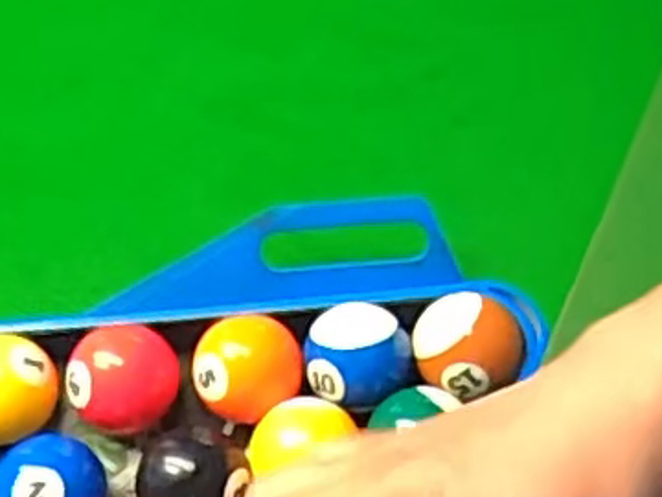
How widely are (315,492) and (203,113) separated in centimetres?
41.3

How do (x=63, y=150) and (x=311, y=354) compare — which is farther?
(x=63, y=150)

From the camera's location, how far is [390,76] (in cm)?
69.8

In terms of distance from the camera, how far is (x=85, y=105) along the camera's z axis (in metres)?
0.67

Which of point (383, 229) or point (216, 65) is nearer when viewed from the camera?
point (383, 229)

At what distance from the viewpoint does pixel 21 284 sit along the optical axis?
622 millimetres

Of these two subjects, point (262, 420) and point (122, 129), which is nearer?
point (262, 420)

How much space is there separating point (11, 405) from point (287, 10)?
12.97 inches

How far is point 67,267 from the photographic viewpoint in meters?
0.63

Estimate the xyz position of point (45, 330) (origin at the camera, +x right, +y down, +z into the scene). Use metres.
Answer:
(-0.152, 0.044, 0.567)

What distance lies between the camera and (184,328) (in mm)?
571

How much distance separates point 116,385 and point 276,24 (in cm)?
28.8

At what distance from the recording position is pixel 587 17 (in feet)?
2.32

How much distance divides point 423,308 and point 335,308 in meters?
0.05

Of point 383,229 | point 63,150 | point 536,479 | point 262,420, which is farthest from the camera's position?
point 63,150

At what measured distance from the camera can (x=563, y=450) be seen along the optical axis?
0.29 metres

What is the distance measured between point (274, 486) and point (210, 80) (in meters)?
0.42

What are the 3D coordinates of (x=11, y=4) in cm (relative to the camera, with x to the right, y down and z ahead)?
(-21.4, -16.3, 71.8)

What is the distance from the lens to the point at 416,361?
1.762 feet

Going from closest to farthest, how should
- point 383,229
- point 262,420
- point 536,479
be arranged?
point 536,479
point 262,420
point 383,229

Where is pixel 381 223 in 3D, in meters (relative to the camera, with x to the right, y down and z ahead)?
(0.028, -0.014, 0.585)

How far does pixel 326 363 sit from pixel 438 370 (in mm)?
56

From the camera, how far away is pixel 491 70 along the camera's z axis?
0.70 meters
